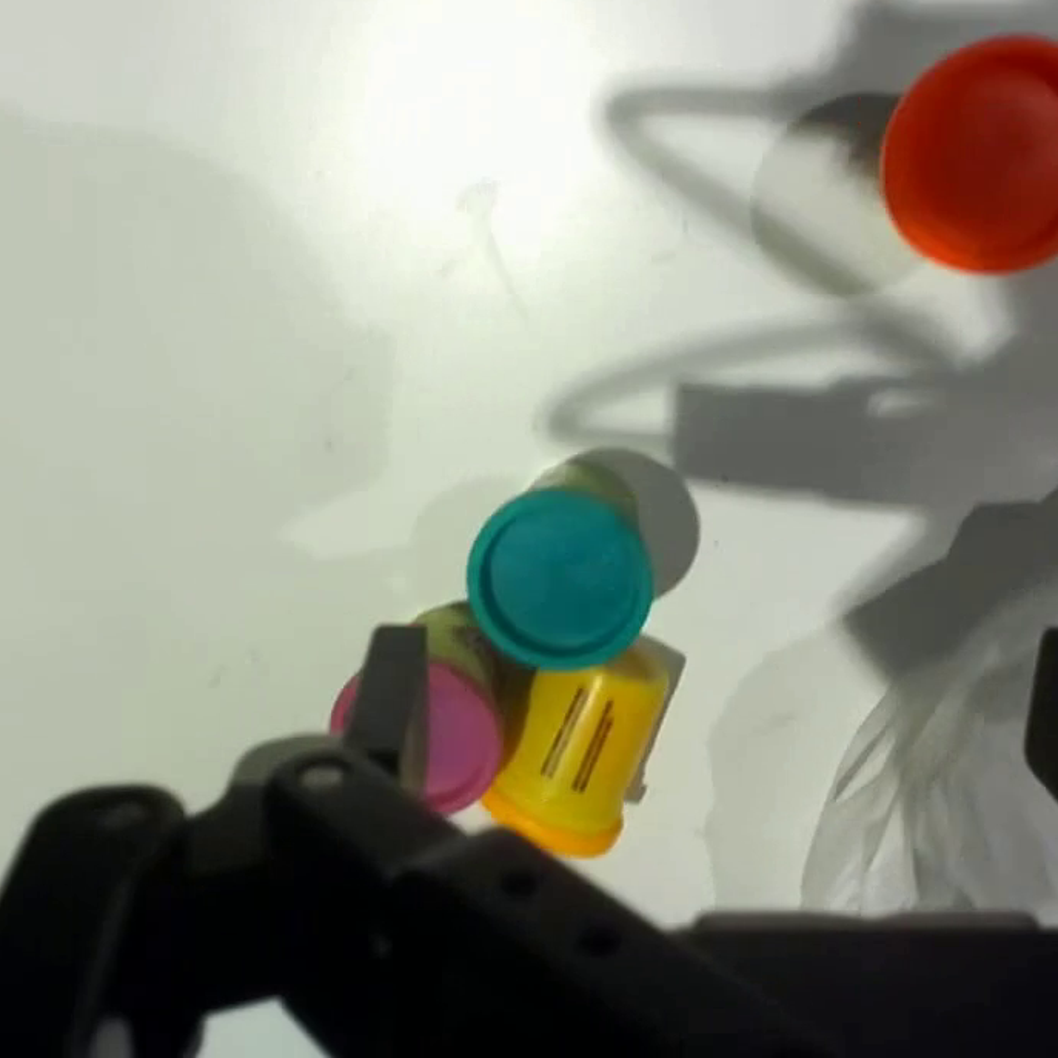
Question: How wide is the teal-lidded cup at (559, 567) from the gripper's point of view? Write numbers in words.
Answer: two inches

Question: I want to know how far the yellow cup at (587, 716) is from the camera. Write numbers in words.
Answer: thirteen inches

Question: need distance the teal-lidded cup at (559, 567) to the yellow cup at (587, 716)
Write numbers in words.
Answer: two inches

